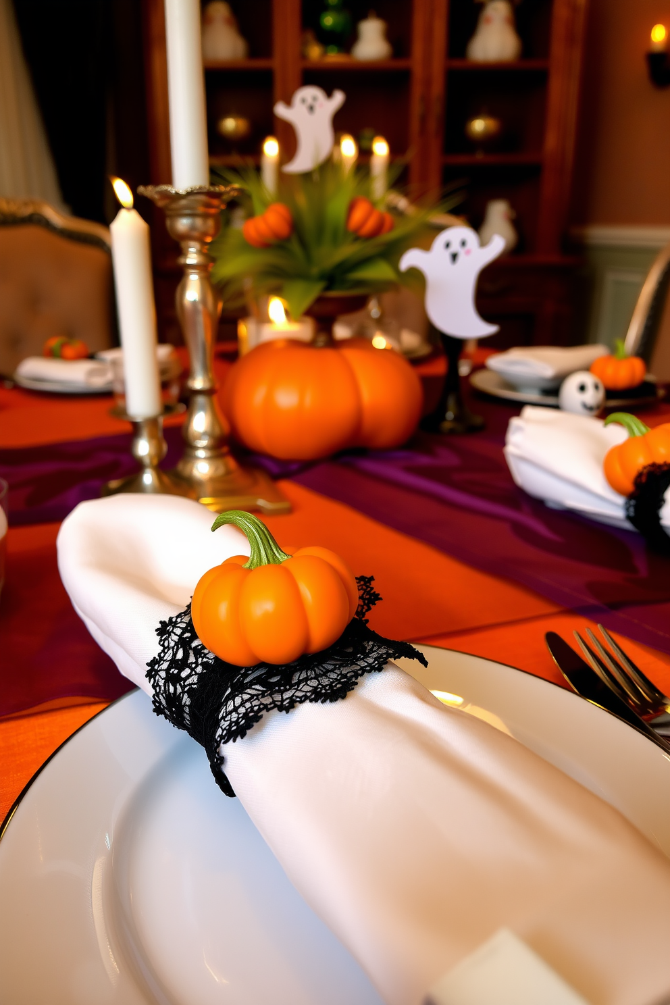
distance from camera to the white cloth napkin at x=544, y=363? Use a full sentence. The picture puts the white cloth napkin at x=544, y=363 at a depth of 114.2cm.
